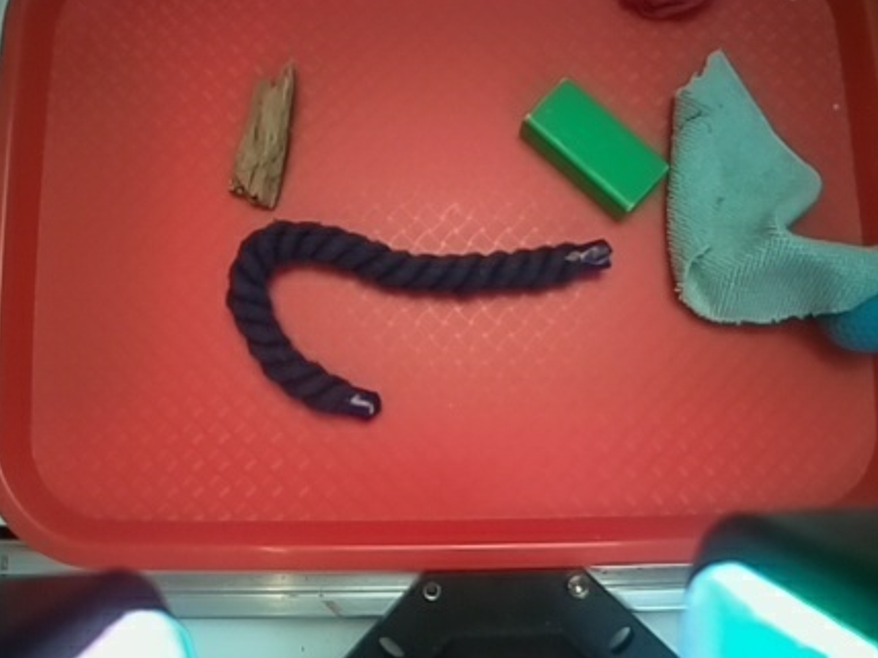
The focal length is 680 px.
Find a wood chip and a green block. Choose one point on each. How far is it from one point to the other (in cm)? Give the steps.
Wood chip: pixel (267, 136), depth ≈ 28.2 cm
Green block: pixel (593, 144), depth ≈ 28.6 cm
Difference across the image ≈ 13.8 cm
Depth difference = 28.6 − 28.2 = 0.4 cm
Total distance = √(difference across the image² + depth difference²) = √(13.8² + 0.4²) = 13.8 cm
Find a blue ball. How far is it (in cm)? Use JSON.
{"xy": [874, 318], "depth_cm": 25.8}
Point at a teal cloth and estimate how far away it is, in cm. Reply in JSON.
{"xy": [747, 212], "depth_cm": 28.2}
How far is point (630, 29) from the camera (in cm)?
30.8
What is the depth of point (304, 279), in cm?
29.0
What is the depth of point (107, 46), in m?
0.302
